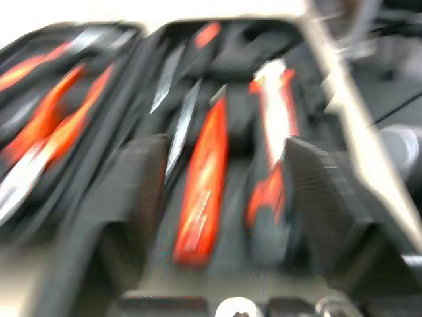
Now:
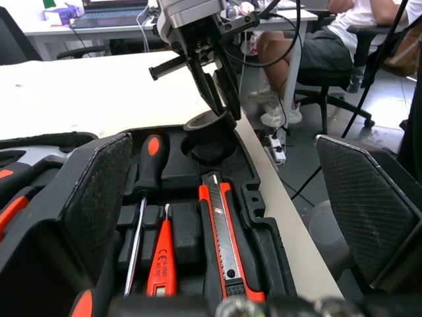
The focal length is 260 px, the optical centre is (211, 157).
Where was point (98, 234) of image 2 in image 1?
on the gripper
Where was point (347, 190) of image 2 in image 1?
on the gripper
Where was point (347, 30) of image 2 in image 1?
out of view
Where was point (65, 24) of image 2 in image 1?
out of view
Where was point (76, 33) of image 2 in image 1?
out of view
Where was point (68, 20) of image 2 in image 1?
out of view
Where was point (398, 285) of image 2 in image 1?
on the gripper
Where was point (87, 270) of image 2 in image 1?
on the gripper
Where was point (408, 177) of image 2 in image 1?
on the gripper
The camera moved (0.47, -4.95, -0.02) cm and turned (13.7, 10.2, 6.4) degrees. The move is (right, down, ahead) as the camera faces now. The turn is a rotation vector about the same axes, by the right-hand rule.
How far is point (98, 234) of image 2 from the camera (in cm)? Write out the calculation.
Same point in image 1: it moves with the camera, so can't triangulate
Depth ≈ 6.9 cm
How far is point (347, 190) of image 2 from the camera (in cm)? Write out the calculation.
Same point in image 1: it moves with the camera, so can't triangulate
Depth ≈ 7.9 cm
